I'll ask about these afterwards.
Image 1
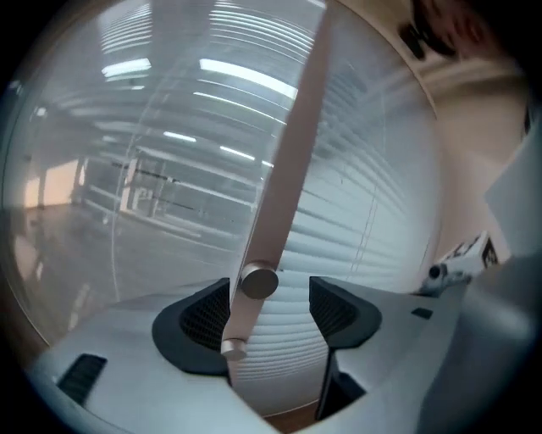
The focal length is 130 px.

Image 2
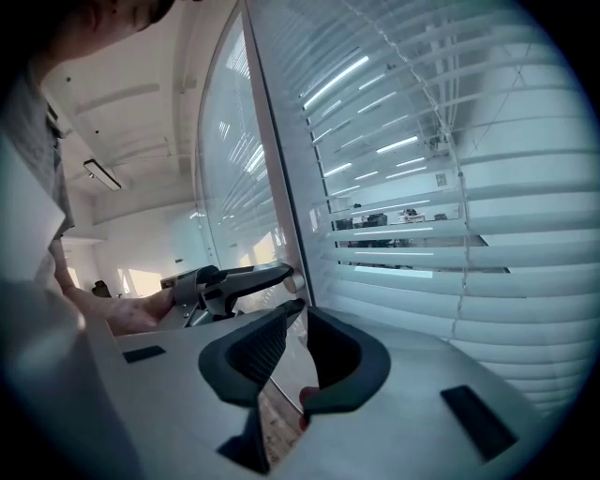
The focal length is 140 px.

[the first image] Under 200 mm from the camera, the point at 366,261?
No.
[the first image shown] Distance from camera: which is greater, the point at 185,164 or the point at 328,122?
It would be the point at 328,122.
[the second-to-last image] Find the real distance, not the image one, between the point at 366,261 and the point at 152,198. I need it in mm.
It's about 426 mm.
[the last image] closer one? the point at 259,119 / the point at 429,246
The point at 429,246, by the look of it.
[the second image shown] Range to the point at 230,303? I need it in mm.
Close to 147 mm.
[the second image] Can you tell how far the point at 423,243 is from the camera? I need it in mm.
101 mm or so.
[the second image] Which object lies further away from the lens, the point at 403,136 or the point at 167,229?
The point at 167,229 is the more distant one.
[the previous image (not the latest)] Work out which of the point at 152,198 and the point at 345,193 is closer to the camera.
the point at 152,198
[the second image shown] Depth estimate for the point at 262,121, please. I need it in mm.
I'd say 185 mm.
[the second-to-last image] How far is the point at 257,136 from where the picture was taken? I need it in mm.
It's about 156 mm away.
